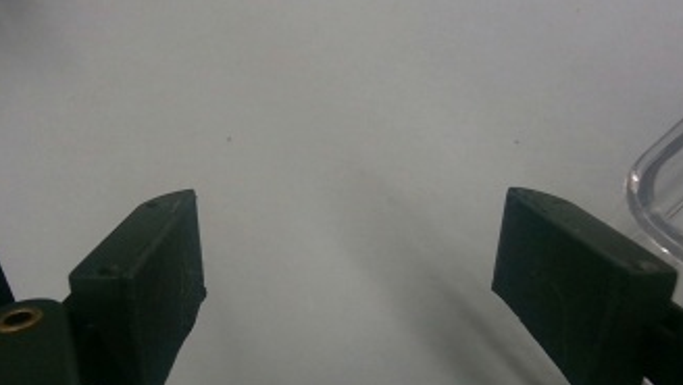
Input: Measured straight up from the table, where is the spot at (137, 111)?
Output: It's 0.0 inches up.
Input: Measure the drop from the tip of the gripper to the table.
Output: I'd estimate 1.7 inches.
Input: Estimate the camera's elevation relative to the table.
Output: It's 5.8 inches up.
